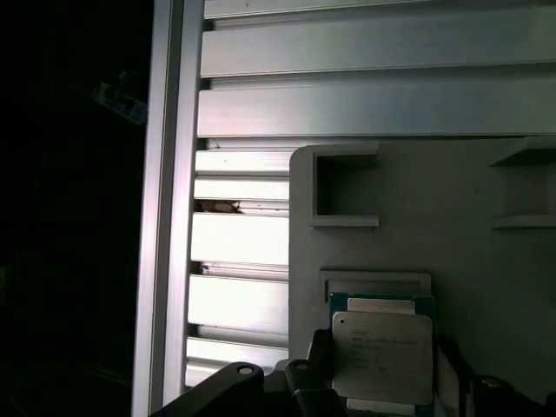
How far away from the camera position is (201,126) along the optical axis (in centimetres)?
20.5

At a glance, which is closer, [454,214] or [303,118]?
[454,214]

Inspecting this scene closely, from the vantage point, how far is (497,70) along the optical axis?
6.73 inches

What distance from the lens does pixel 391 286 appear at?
15.9cm

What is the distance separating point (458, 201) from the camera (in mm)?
161

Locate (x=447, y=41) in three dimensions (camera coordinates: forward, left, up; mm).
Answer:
(176, -88, 90)

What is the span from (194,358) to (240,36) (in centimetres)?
19.3

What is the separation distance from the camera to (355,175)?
17.2 centimetres

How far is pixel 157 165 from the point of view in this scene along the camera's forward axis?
0.205 m

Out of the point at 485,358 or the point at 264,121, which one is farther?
the point at 264,121

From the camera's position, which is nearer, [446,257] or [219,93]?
[446,257]

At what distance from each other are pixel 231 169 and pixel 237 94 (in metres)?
0.045

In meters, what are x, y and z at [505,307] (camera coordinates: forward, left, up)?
(0.157, -0.105, -0.043)

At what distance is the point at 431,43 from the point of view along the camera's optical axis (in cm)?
17.8

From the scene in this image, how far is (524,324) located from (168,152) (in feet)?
0.670

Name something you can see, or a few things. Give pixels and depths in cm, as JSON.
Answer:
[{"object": "grey tray", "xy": [408, 244], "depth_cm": 16.5}, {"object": "cpu", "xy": [382, 356], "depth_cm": 12.6}]

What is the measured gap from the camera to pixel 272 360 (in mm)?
189

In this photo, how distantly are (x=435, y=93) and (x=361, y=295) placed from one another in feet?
0.370
